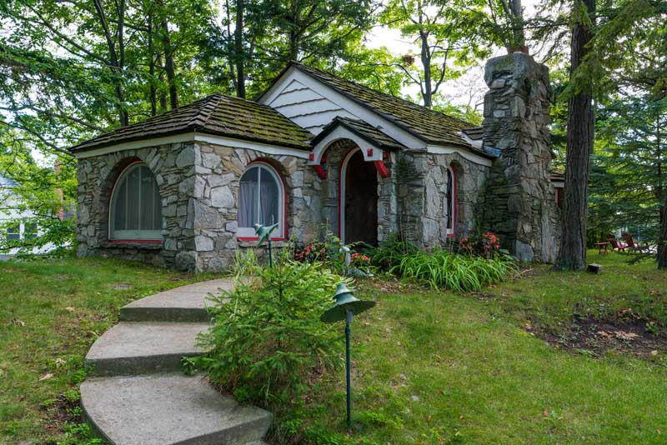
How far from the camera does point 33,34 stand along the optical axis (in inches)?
356

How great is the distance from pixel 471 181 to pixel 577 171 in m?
2.23

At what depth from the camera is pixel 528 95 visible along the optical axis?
36.4 ft

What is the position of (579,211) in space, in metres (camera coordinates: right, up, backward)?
(4.80, 0.22, -8.94)

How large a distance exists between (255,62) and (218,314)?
543 inches

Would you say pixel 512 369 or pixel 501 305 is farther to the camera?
pixel 501 305

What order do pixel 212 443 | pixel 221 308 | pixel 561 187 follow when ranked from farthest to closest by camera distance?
pixel 561 187 > pixel 221 308 > pixel 212 443

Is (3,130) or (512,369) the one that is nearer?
(512,369)

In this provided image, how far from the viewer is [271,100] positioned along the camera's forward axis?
11680 mm

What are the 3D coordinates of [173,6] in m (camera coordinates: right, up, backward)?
(-5.04, 6.83, -14.48)

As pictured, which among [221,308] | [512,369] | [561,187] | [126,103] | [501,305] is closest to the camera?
[221,308]

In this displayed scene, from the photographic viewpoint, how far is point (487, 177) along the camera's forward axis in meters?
11.1

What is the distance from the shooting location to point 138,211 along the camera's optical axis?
368 inches

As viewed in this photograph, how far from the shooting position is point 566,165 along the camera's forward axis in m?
9.09

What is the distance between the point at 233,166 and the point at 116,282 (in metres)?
2.87

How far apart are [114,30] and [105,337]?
15015 mm

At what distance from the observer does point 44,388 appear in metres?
3.63

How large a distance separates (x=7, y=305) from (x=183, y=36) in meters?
12.3

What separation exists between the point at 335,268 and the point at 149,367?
147 inches

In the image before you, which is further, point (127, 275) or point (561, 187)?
point (561, 187)

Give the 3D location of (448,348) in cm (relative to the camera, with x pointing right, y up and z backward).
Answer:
(120, -133, -482)

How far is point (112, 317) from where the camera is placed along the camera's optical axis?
5.20 m

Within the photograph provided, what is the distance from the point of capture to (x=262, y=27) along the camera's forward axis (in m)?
15.0
